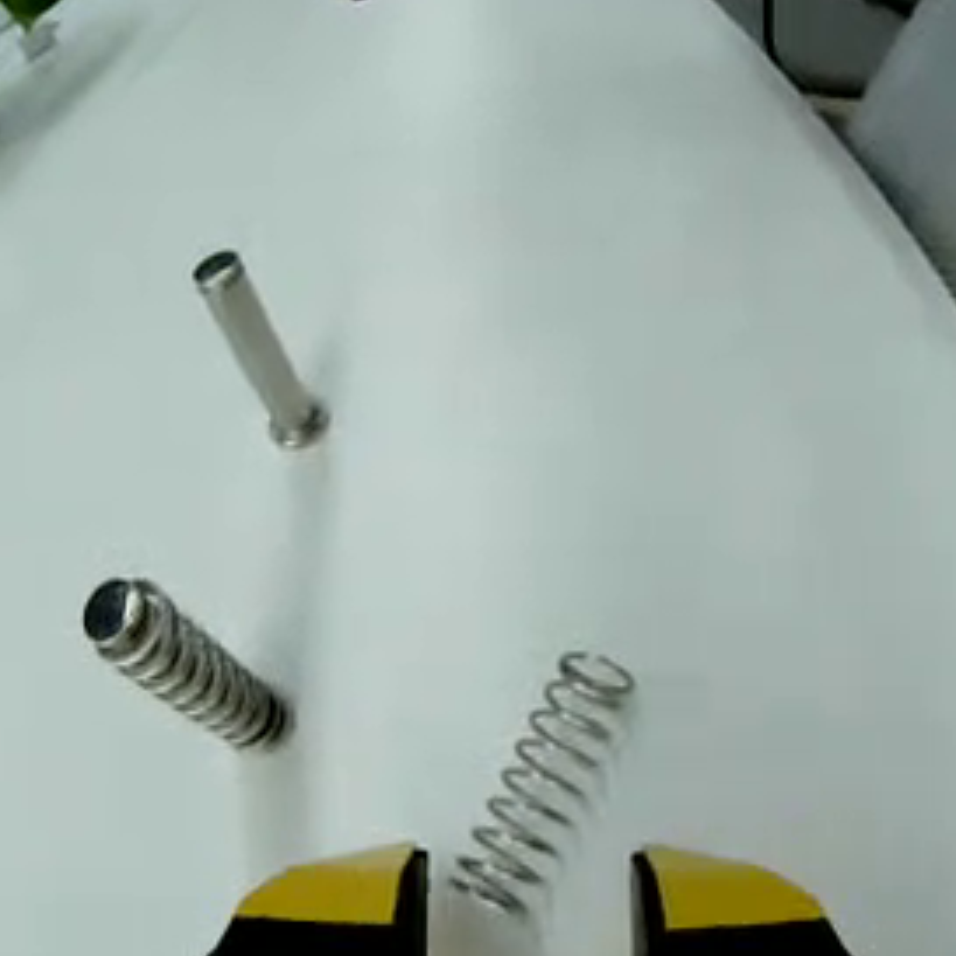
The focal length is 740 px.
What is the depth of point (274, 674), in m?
0.16
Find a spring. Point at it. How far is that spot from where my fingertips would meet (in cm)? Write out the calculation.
Where the fingertips would meet: pixel (535, 885), depth ≈ 11.6 cm
Spring: pixel (558, 765), depth ≈ 14.1 cm
Ahead = object depth - fingertip depth = 14.1 - 11.6 = 2.5 cm
Right of the fingertips ≈ 0.5 cm
Down from the fingertips ≈ -1.4 cm
Total distance = √(ahead² + right² + down²) = √(2.5² + 0.5² + (-1.4)²) = 2.9 cm
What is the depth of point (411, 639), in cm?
16.0
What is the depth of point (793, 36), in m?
0.95
